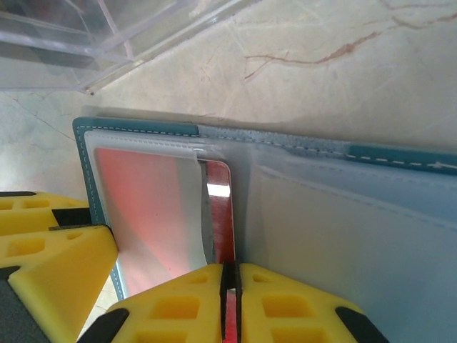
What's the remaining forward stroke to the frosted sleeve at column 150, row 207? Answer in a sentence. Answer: The along-axis distance from the fingertips to the frosted sleeve at column 150, row 207 works out to 17 mm.
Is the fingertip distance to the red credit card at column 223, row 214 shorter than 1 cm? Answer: no
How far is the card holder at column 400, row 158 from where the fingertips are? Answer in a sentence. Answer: Distance from the claw tips to the card holder at column 400, row 158 is estimated at 62 mm.
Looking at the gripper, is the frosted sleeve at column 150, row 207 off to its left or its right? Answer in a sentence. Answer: The frosted sleeve at column 150, row 207 lies to the gripper's left.
